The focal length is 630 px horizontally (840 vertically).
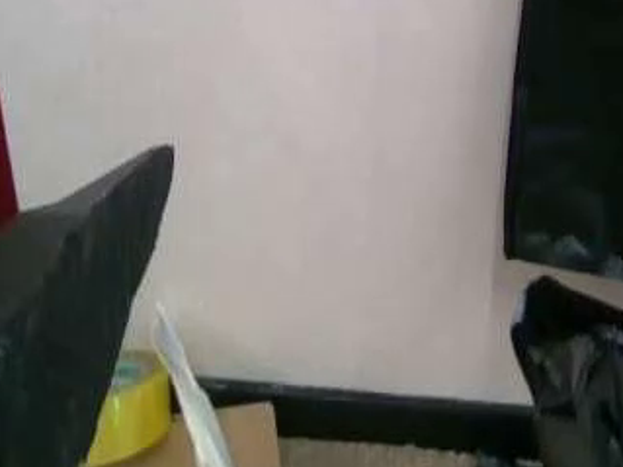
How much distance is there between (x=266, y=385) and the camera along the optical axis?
67.1cm

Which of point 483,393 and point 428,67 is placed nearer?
point 428,67

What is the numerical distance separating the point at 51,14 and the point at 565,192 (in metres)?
0.444

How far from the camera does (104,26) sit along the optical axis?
1.775 feet

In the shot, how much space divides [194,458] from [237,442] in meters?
0.041

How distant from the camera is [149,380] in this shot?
1.960 ft

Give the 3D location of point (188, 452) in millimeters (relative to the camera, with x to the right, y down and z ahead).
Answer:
(-109, 148, 597)

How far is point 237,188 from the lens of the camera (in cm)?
58.6

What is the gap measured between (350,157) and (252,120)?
0.090 metres

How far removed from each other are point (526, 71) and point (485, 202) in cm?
11.3

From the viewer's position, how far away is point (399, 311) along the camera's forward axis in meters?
0.616

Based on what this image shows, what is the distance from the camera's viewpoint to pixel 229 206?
59.4cm

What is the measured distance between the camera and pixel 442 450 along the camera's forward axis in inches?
26.34

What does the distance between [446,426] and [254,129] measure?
0.308 meters

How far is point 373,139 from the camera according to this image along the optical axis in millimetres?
549

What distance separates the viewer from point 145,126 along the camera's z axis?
57.3cm

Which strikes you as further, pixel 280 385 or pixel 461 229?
pixel 280 385

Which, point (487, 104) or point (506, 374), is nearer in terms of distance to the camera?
point (487, 104)

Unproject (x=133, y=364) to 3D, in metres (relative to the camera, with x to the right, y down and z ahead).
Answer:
(-0.169, 0.094, 0.636)

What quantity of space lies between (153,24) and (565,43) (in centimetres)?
33.6

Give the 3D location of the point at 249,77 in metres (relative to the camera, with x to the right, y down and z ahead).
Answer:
(-0.051, -0.101, 0.542)
